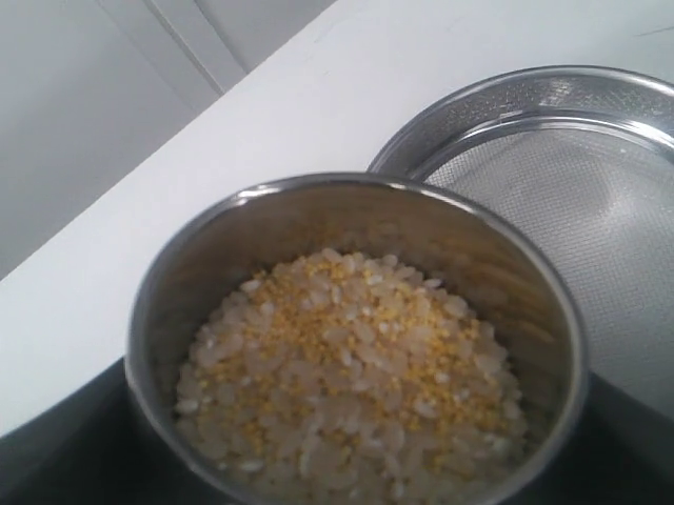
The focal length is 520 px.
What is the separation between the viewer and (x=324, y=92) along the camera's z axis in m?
0.447

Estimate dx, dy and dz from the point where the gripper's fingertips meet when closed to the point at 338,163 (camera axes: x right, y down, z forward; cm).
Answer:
(0.1, -8.3, 28.5)

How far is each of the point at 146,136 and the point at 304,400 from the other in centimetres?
97.2

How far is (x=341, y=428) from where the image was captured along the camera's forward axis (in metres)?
0.078

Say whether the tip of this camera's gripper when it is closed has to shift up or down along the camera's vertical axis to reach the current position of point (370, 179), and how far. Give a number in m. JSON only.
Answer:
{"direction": "up", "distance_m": 0.042}

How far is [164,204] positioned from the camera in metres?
0.452

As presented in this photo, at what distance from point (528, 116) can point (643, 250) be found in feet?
0.342

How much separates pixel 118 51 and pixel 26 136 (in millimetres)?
202

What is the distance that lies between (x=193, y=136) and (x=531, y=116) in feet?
0.978

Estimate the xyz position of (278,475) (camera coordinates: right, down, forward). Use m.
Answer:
(-0.007, 0.031, 0.065)

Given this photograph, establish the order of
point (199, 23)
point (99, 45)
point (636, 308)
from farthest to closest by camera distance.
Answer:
point (199, 23) → point (99, 45) → point (636, 308)

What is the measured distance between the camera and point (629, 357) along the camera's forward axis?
0.248m

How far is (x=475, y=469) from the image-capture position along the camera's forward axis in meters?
0.067

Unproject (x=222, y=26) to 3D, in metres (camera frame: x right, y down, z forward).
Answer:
(-0.202, -0.362, 0.931)

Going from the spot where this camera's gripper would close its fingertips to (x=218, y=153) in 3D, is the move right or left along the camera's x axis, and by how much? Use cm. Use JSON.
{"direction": "left", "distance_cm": 10.5}

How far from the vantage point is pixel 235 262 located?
10.9 cm

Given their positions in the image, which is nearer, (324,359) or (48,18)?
(324,359)

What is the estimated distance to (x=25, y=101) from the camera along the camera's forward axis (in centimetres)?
81.6

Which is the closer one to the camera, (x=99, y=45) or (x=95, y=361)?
(x=95, y=361)

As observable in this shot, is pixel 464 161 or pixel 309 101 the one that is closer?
pixel 464 161

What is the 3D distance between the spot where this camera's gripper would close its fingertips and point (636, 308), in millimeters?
201

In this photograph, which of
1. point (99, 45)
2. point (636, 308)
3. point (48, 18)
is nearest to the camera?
point (636, 308)

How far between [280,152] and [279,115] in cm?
4.1

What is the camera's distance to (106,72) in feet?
2.830

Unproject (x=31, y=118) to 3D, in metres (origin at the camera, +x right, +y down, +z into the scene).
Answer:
(-0.485, -0.177, 0.835)

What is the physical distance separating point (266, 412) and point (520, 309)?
0.048 m

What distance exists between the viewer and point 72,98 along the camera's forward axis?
854 mm
